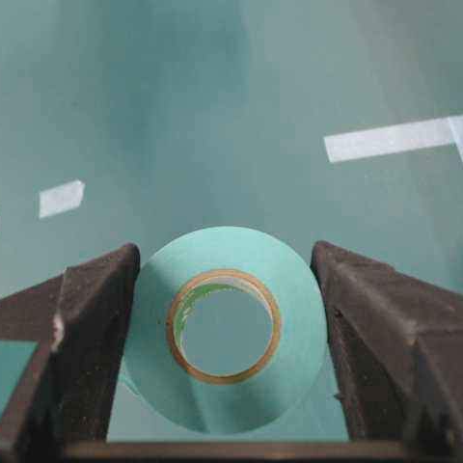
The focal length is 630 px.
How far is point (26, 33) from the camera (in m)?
0.433
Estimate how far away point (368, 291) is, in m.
0.116
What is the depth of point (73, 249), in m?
0.345
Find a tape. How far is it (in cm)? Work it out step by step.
Pixel: (208, 260)
Opposite edges: (211, 432), (245, 228)
Size in the image = sqrt((245 - 211)^2 + (432 - 228)^2) = 207 px
Real size ≈ 5.1 cm
Depth = focal length * real size / size in the image = 630 * 5.1 / 207 = 15.5 cm
